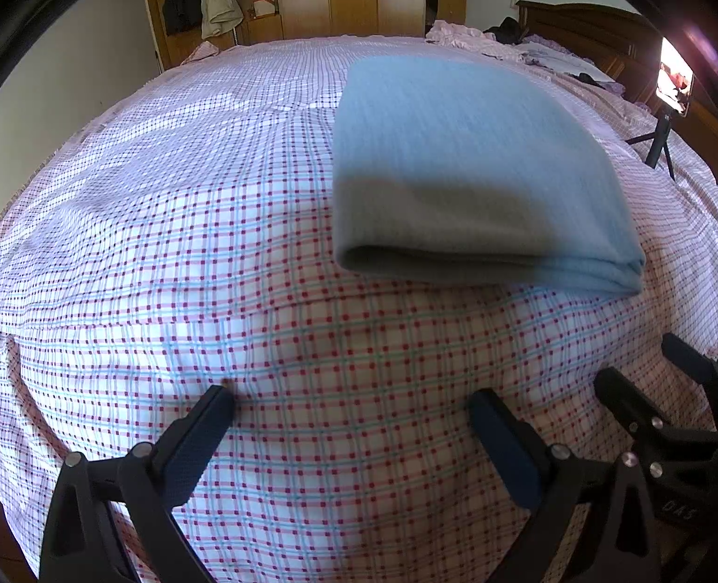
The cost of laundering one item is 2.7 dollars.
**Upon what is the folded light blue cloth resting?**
The folded light blue cloth is resting on the bed.

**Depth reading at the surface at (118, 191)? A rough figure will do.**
approximately 144 millimetres

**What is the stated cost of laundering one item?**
The stated cost of laundering one item is 2.7 dollars.

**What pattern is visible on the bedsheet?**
The bedsheet has a checked pattern.

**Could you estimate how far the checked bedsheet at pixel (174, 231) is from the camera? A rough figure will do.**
approximately 111 millimetres

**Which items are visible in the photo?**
A bed, a bedsheet, a folded cloth, gripper jaws, wooden furniture, assorted clothing and a lit screen on a tripod.

